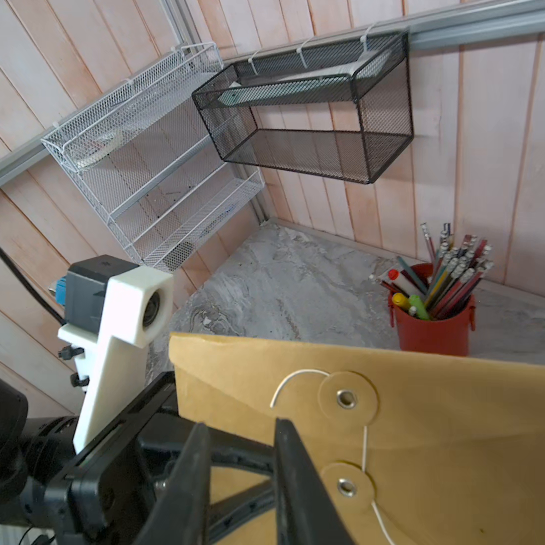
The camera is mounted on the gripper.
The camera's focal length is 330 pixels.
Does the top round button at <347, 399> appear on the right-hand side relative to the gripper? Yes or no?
Yes.
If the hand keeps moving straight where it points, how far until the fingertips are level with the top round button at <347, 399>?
3.5 cm.
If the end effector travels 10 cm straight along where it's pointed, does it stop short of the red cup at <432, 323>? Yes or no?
Yes.
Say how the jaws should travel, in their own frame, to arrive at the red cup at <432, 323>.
Right by 23.1 cm; down by 17.3 cm; forward by 27.4 cm.
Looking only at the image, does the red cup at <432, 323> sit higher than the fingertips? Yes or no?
Yes.
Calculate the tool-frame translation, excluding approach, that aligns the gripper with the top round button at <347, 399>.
Right by 4.1 cm; down by 2.4 cm.
